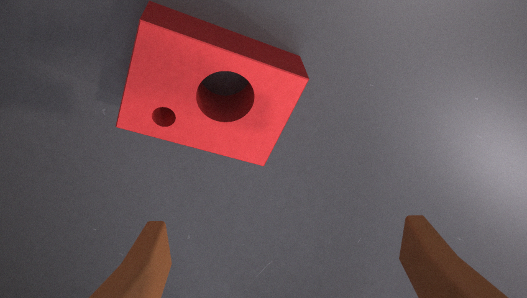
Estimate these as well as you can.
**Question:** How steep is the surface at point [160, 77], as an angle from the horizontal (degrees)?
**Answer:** approx. 0°

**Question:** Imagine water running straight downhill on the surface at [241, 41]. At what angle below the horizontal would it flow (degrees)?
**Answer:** approx. 90°

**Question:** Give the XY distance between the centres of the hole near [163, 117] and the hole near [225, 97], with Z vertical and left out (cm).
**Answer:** approx. 2.8 cm

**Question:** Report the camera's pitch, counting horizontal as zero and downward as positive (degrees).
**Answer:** approx. 53°

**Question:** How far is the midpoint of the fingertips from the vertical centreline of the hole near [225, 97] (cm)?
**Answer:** approx. 2.0 cm

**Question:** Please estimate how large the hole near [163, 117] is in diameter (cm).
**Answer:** approx. 1.0 cm

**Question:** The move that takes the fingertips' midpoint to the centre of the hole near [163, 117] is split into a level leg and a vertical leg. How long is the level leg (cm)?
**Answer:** approx. 4.3 cm

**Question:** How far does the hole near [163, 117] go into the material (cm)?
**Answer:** approx. 1.3 cm

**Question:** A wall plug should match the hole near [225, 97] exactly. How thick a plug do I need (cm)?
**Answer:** approx. 2.4 cm

